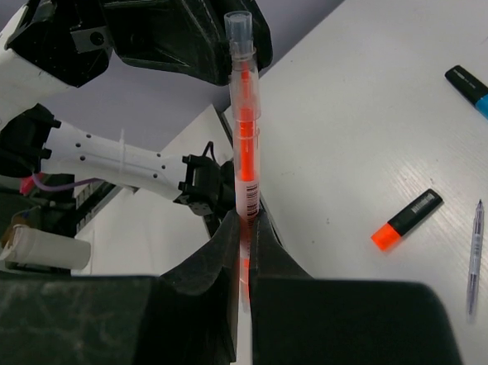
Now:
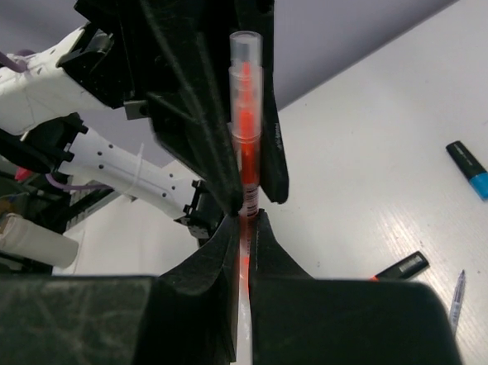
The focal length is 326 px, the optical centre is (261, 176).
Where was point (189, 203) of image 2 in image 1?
[184, 179]
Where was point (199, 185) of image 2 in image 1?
[190, 160]
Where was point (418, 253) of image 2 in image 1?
[429, 191]
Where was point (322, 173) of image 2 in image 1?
[318, 128]
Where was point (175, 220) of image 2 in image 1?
[174, 201]
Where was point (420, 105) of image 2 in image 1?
[411, 36]
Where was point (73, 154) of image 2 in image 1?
[50, 151]
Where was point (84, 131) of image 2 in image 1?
[57, 126]
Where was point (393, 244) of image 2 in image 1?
[402, 186]
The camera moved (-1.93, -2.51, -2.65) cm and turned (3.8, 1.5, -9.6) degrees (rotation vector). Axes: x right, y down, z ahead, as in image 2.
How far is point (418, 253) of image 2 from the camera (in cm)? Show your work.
Same point in image 1: (429, 191)
Lens distortion: small
With the camera's turn undone = (429, 191) rotated by (-3.8, -1.5, 9.6) degrees = (413, 239)
Disparity in y = 239 - 253 = -14 px
Pixels from centre = 239 - 176 = 63 px
Depth = (focal length × move down - pixels from centre × move ahead) / disparity = (326 × (-2.51) - 63 × (-2.65)) / (-14) = (-818.26 - (-166.95)) / (-14) = -651.31 / (-14) = 46.5 cm
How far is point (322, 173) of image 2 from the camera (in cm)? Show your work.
Same point in image 1: (318, 128)
Lens distortion: small
With the camera's turn undone = (318, 128) rotated by (-3.8, -1.5, 9.6) degrees = (314, 159)
Disparity in y = 159 - 173 = -14 px
Pixels from centre = 159 - 176 = -17 px
Depth = (focal length × move down - pixels from centre × move ahead) / disparity = (326 × (-2.51) - (-17) × (-2.65)) / (-14) = (-818.26 - 45.05) / (-14) = -863.31 / (-14) = 61.7 cm
